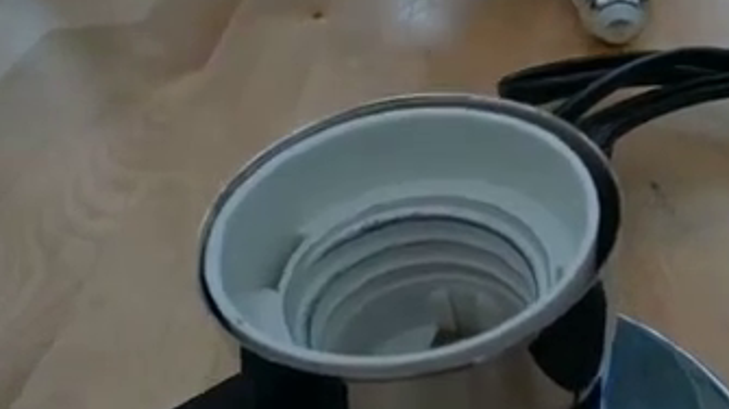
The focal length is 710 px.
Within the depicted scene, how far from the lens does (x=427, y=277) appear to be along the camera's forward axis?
0.352 feet

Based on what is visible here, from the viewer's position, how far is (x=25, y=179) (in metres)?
0.242

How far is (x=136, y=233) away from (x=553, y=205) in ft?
0.467

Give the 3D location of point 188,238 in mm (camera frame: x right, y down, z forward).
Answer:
(-47, 10, 202)

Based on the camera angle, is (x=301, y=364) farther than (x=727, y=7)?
No

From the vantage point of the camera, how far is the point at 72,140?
0.256 m

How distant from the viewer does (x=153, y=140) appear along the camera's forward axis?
248 millimetres

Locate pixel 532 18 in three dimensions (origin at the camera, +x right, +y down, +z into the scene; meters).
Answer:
(0.066, -0.073, 0.276)

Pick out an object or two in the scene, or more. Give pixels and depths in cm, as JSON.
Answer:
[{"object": "chrome socket", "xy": [412, 290], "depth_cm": 10.8}]

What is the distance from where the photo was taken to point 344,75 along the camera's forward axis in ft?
0.864

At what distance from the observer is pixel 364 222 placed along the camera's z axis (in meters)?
0.107

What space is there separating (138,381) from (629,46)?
19.3 centimetres

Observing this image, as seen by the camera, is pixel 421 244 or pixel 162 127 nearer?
pixel 421 244

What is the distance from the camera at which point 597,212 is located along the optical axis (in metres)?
0.090

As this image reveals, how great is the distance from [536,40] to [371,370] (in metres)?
0.208

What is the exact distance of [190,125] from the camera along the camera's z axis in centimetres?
25.2
